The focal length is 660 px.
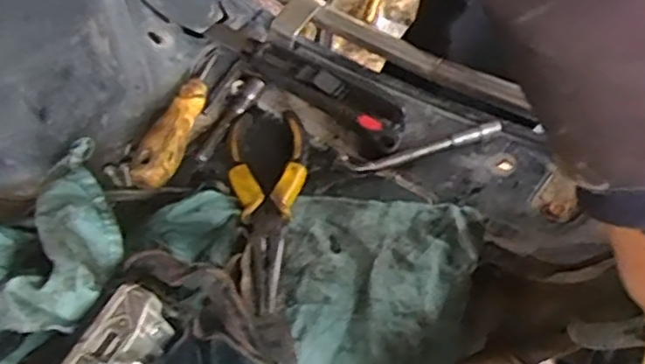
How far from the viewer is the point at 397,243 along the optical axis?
40.0 cm

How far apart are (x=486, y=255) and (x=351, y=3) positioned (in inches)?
29.02

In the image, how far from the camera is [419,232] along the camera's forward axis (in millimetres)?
408

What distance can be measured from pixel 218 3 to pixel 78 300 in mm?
295

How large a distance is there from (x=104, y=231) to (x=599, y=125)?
267 mm

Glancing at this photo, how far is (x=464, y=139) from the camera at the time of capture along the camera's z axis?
17.64 inches

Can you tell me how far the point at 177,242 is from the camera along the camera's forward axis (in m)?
0.41

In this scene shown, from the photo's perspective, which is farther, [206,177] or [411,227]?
[206,177]

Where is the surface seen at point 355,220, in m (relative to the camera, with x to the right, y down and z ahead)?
(0.021, 0.024, 0.417)

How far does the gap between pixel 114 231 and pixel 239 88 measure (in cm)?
17.6

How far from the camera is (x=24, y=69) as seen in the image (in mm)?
407

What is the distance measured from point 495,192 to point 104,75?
0.901 ft

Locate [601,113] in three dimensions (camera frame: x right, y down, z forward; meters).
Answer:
(0.083, -0.020, 0.197)

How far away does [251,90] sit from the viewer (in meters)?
0.49

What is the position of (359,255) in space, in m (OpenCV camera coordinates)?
(0.022, 0.044, 0.395)

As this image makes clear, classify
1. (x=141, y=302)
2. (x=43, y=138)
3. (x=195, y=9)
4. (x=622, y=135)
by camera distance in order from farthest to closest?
(x=195, y=9), (x=43, y=138), (x=141, y=302), (x=622, y=135)

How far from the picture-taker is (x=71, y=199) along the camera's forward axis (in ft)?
1.21

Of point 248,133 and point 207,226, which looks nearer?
point 207,226

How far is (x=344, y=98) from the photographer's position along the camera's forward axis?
0.47 m

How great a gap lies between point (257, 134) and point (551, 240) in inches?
8.36

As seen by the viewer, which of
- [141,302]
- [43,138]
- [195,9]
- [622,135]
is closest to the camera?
[622,135]

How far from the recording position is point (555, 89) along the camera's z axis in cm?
20.7

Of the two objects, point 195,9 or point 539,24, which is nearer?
point 539,24
